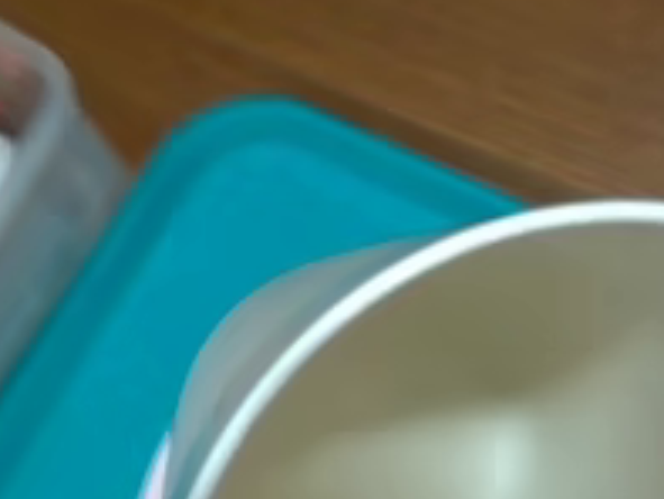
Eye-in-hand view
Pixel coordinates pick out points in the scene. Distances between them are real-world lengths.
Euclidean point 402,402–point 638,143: 30.1 cm
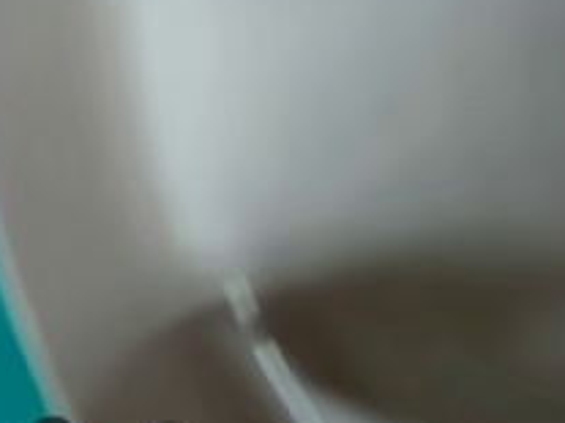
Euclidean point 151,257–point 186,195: 0.9 cm
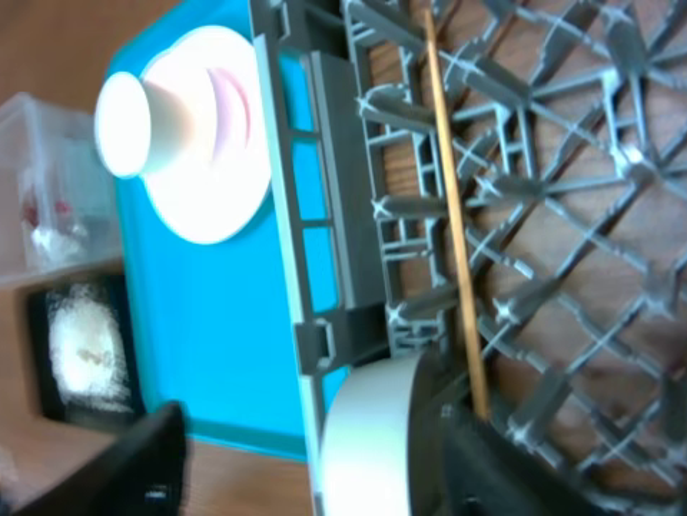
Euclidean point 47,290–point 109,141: 41.5 cm
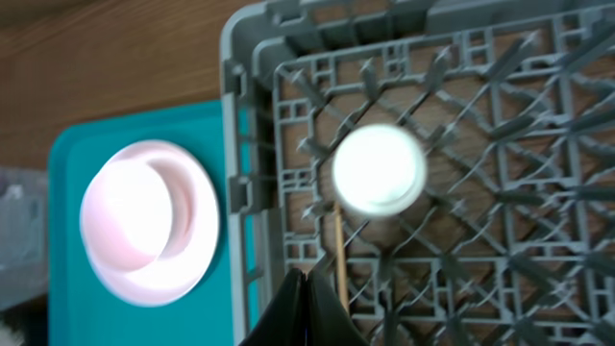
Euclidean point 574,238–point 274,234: 24.9 cm
